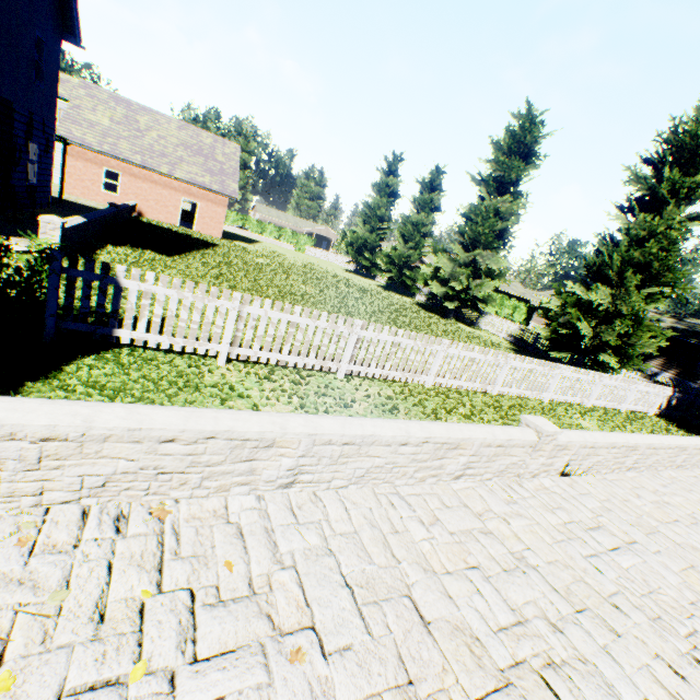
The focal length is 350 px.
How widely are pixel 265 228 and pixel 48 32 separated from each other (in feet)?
200

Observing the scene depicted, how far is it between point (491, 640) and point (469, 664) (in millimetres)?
351

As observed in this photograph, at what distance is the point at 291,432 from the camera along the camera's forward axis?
133 inches

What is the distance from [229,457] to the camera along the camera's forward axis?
128 inches

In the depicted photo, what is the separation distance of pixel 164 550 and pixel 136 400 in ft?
7.82

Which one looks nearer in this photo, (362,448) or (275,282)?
(362,448)

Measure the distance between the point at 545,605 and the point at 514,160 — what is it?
23.8m

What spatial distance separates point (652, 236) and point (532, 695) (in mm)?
17539

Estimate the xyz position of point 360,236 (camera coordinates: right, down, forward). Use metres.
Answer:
(1.05, -11.48, 35.50)

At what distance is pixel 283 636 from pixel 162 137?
33310 millimetres

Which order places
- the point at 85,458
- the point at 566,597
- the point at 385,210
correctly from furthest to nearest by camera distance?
the point at 385,210
the point at 566,597
the point at 85,458

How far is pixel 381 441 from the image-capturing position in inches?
157

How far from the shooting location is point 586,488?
19.9 feet

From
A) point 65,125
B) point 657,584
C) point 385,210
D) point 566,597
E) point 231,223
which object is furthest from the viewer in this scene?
point 231,223

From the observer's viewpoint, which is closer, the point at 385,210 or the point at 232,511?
the point at 232,511

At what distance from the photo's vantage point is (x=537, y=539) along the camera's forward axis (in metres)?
4.28

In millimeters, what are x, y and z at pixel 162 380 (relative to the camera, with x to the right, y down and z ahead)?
(-2759, 442, 5148)

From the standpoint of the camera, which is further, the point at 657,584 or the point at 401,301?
the point at 401,301

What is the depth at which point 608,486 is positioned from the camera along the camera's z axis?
6434 millimetres

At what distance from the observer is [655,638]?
3.41 m

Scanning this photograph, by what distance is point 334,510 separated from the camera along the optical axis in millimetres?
3674

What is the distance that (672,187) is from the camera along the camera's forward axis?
1403 centimetres

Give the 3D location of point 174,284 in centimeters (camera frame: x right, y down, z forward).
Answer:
(-282, -104, 562)
